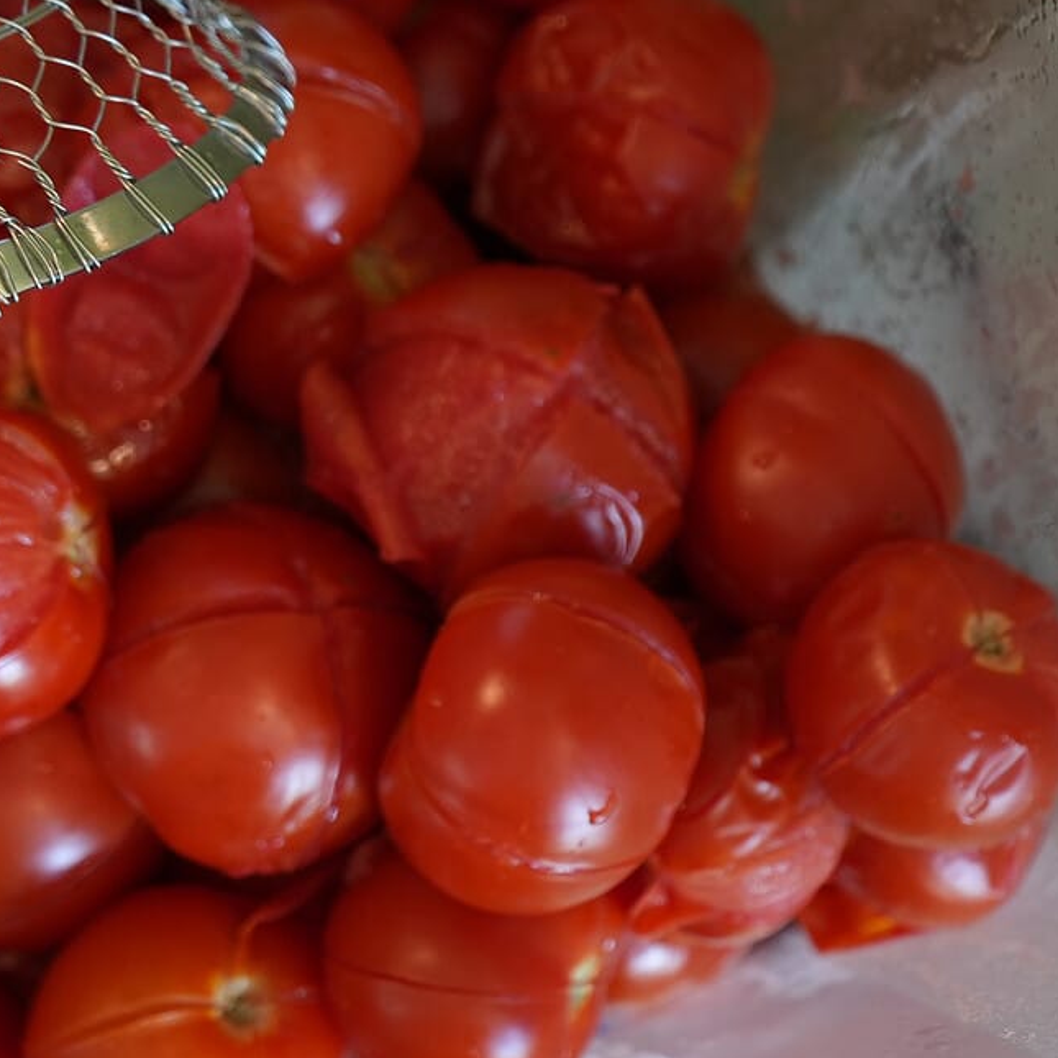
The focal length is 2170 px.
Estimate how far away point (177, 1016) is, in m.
0.305
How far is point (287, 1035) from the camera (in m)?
0.314
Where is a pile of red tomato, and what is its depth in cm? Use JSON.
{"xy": [364, 550], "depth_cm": 34.0}
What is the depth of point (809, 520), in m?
0.326
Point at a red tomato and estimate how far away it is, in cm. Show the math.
Pixel: (504, 424)
Endpoints: (305, 430), (686, 420)
Size in the image = sqrt((686 - 305)^2 + (430 - 420)^2) = 381 px
True size ≈ 5.8 cm
Distance = focal length * true size / size in the image = 2170 * 5.8 / 381 = 33.0 cm
